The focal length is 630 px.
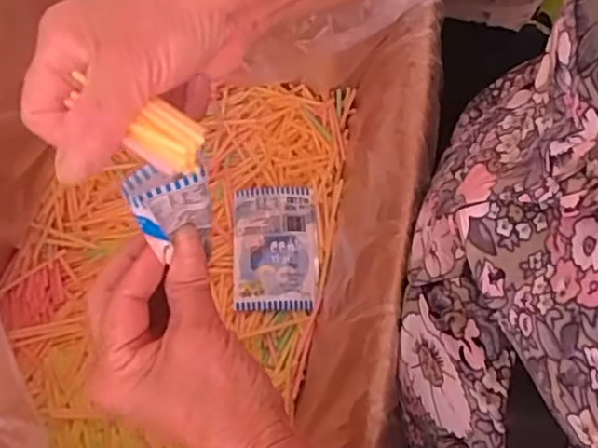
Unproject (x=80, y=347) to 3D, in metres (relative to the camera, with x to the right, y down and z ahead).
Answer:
(-0.174, 0.098, 0.512)

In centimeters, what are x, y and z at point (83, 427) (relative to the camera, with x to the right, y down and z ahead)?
(-16.4, 15.4, 49.2)

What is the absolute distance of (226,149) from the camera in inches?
21.86

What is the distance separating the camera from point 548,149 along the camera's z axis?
0.810 ft

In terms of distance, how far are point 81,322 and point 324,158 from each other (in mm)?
245

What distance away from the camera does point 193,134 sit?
275 mm

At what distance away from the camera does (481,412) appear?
287mm

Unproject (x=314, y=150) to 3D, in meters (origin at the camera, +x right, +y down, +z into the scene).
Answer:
(0.014, -0.067, 0.565)

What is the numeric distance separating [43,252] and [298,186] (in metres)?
0.218

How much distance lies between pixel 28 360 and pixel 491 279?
395 mm

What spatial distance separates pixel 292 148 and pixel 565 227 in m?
0.362

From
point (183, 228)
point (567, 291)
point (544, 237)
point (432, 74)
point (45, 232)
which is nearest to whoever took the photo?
point (567, 291)

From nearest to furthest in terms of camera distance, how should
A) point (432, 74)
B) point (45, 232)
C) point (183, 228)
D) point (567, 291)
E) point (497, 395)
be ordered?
point (567, 291) < point (497, 395) < point (183, 228) < point (432, 74) < point (45, 232)

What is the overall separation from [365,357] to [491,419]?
0.081 metres

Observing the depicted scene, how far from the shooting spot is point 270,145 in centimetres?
55.9

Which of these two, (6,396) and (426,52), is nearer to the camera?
(6,396)

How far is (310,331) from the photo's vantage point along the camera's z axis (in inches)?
20.20

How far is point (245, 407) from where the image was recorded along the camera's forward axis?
0.957 feet

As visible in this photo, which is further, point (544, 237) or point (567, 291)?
point (544, 237)

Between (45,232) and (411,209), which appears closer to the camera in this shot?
(411,209)

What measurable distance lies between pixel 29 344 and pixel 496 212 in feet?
1.310

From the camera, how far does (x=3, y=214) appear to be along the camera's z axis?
443 mm

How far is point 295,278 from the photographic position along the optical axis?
521 millimetres
